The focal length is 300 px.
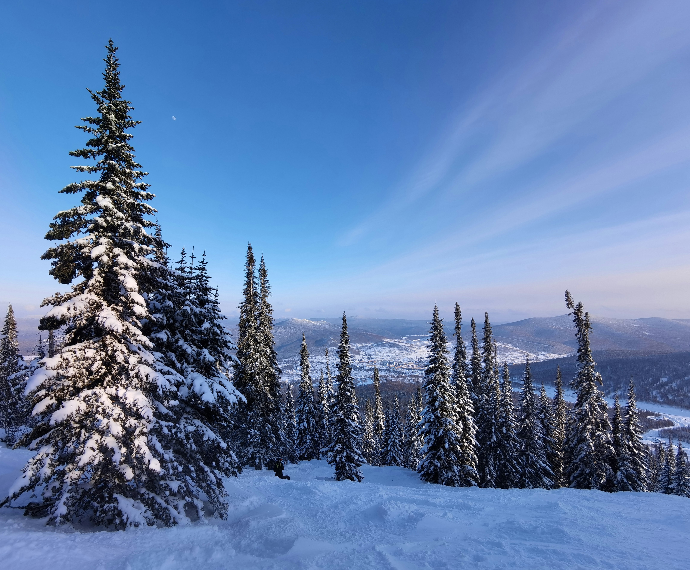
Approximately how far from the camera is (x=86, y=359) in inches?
364

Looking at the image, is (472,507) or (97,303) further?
(472,507)

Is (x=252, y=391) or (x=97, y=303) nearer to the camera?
(x=97, y=303)

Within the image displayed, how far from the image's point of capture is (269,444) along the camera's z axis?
25391mm

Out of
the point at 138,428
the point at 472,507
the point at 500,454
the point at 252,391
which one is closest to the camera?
the point at 138,428

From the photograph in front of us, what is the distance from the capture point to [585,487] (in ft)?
90.8

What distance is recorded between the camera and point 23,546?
663 centimetres

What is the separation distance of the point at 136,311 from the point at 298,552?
27.5ft

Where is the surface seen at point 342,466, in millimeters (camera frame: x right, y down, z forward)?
(-181, 16234, 27047)

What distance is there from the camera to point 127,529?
8.63 m

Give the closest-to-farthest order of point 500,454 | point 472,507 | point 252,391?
point 472,507 < point 252,391 < point 500,454

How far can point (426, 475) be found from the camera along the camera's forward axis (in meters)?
25.0

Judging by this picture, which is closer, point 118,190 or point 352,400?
point 118,190

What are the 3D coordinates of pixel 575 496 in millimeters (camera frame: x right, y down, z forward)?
(10361, 9526, 13625)

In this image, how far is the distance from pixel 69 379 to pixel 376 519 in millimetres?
10814

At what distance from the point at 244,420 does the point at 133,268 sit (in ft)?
63.4

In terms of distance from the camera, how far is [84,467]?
8.35 m

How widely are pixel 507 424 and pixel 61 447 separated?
113 feet

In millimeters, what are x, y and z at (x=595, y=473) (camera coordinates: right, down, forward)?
(22530, 16970, 27219)

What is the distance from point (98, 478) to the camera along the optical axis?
8758mm

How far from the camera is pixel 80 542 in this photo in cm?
748

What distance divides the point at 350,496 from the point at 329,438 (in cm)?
3291

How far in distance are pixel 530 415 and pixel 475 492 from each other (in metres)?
21.6
